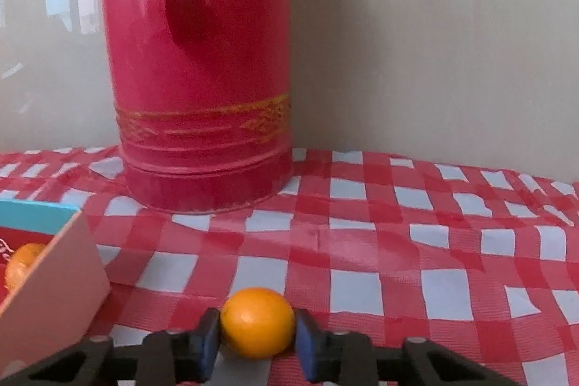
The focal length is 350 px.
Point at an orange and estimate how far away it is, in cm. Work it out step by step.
Location: (257, 319)
Opposite edges: (257, 287), (257, 358)
Apparent size = 358 − 287 = 71 px
Physical size ≈ 2.9 cm
Depth = focal length × physical size / apparent size = 350 × 2.9 / 71 = 14.3 cm
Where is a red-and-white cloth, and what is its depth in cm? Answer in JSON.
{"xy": [520, 272], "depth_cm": 19.0}
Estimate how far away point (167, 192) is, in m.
0.25
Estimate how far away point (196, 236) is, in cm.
23.3
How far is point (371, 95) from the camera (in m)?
0.33
